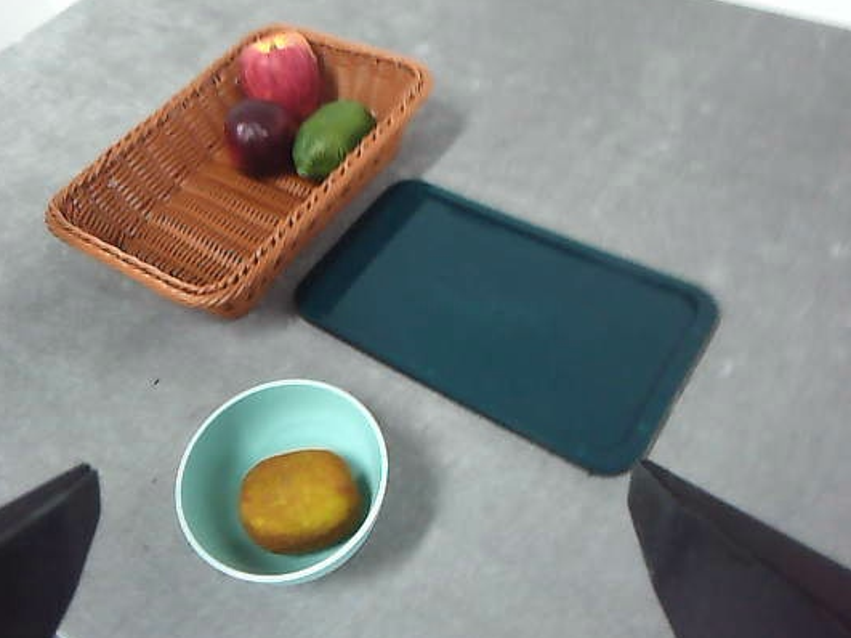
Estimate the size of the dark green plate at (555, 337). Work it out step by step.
Physical span ~ 26.7 cm
Edge pixels: (353, 228), (676, 396)
Span in the image = sqrt((676 - 353)**2 + (396 - 228)**2) = 364 px
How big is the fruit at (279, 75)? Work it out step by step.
Physical span ~ 6.8 cm
Edge pixels: (267, 37), (292, 112)
Span in the image = sqrt((292 - 267)**2 + (112 - 37)**2) = 79 px
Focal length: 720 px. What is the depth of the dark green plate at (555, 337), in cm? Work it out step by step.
Distance from the camera = focal length * physical span / span in the image = 720 * 26.7 / 364 = 52.8 cm
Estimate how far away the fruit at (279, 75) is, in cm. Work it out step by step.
Distance from the camera = focal length * physical span / span in the image = 720 * 6.8 / 79 = 62.0 cm
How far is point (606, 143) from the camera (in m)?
0.606
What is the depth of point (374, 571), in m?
0.422
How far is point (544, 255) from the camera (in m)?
0.539
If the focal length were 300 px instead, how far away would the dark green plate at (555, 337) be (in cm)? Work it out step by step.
Distance from the camera = focal length * physical span / span in the image = 300 * 26.7 / 364 = 22.0 cm
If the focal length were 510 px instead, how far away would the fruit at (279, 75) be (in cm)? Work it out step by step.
Distance from the camera = focal length * physical span / span in the image = 510 * 6.8 / 79 = 43.9 cm
